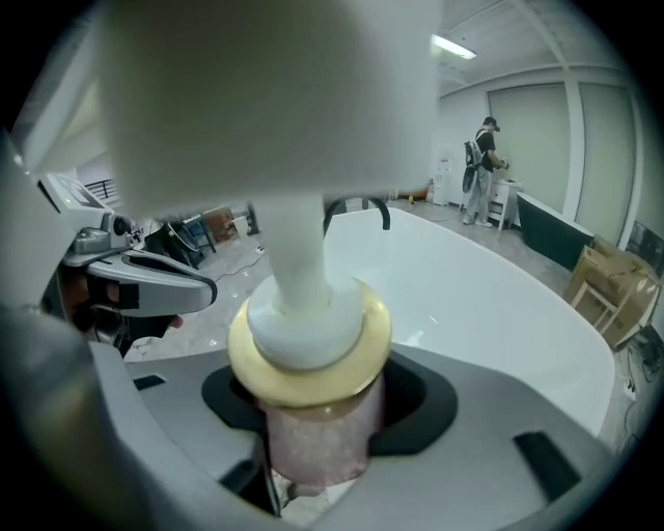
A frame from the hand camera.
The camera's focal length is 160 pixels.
Q: distance between point x=364, y=219 and point x=399, y=295? Answer in centimetres.

approx. 62.0 centimetres

Roughly how far is point x=225, y=243 from point x=432, y=314 in the actual scene? Answer in centimetres.

approx. 385.4 centimetres

Next, the distance between point x=391, y=290 and point x=447, y=155. Answer in centimetres.

approx. 400.3 centimetres

Could you estimate how much farther point x=364, y=219 is from the camera than point x=432, y=314? Answer in centimetres.

approx. 38.1 centimetres

What's the depth to point x=447, y=155? Answer in centimetres.

approx. 277.5 centimetres

Need the closer of point x=399, y=295 and point x=458, y=228 to the camera.

point x=399, y=295

